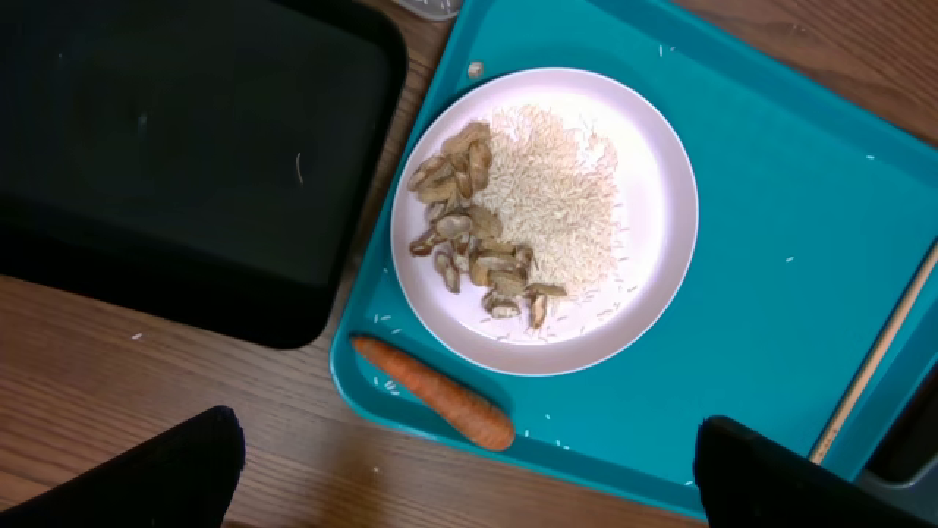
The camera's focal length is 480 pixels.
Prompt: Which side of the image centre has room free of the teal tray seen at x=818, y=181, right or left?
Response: left

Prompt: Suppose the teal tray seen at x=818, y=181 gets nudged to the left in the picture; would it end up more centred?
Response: yes

